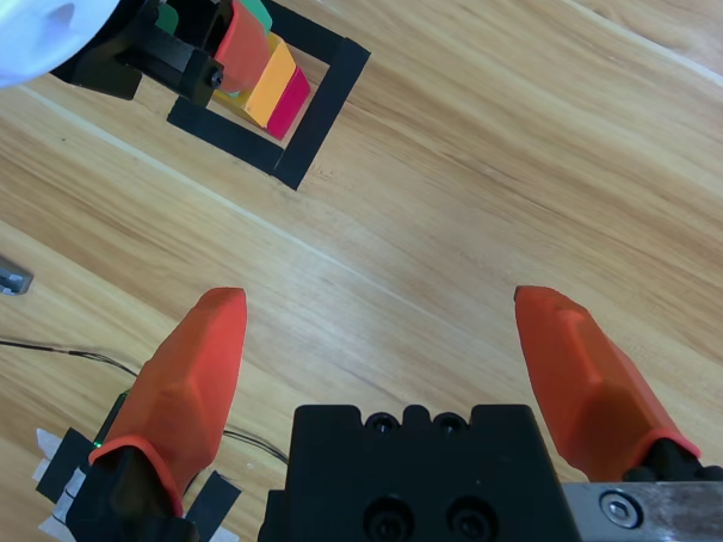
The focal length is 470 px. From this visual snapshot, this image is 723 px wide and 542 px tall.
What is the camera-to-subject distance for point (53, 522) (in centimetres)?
33.7

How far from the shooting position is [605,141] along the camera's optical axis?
29.8 cm

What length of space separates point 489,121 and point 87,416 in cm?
34.7

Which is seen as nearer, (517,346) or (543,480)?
(543,480)

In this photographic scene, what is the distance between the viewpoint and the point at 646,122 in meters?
0.30

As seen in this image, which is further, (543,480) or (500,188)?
(500,188)

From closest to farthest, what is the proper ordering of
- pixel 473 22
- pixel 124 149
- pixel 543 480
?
pixel 543 480
pixel 473 22
pixel 124 149

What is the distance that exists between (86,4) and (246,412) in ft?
0.92

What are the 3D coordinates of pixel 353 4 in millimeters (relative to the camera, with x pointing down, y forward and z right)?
(-174, 305, -5)

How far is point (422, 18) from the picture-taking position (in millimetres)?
302

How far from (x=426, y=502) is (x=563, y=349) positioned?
64mm

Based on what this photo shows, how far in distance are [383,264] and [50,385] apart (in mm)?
255

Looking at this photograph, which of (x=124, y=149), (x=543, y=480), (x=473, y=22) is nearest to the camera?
(x=543, y=480)

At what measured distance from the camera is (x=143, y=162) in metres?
0.32

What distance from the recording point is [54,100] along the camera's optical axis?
322 mm

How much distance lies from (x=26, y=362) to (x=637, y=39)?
469mm

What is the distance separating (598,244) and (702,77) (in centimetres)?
12.1

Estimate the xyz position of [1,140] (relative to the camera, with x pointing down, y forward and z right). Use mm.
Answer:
(-92, 327, -253)

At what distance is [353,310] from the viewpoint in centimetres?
31.6

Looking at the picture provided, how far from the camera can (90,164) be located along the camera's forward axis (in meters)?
0.32

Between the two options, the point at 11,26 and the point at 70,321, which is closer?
the point at 11,26

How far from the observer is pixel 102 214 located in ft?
1.06

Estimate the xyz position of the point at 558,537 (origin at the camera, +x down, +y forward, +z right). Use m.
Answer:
(0.038, 0.065, 0.028)
